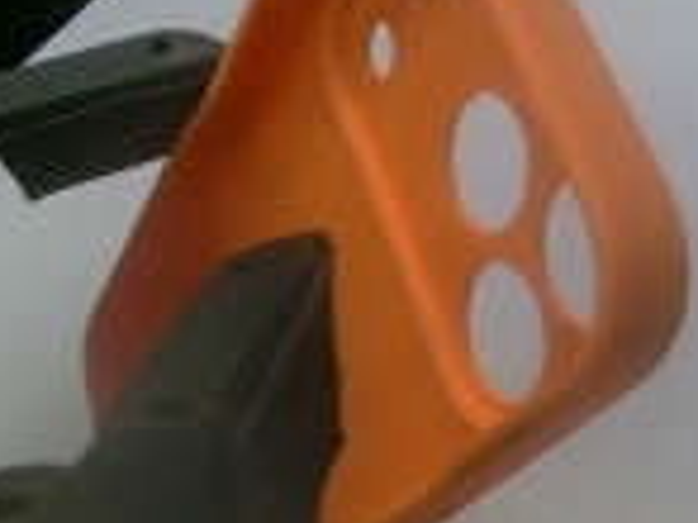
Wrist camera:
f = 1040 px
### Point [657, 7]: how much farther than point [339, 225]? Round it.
17 centimetres

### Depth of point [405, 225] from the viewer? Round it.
14 centimetres

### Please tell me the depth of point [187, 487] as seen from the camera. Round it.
7 centimetres

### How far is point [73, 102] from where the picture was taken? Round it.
16 centimetres

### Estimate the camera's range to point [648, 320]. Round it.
9 centimetres

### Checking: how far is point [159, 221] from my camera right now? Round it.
19 centimetres

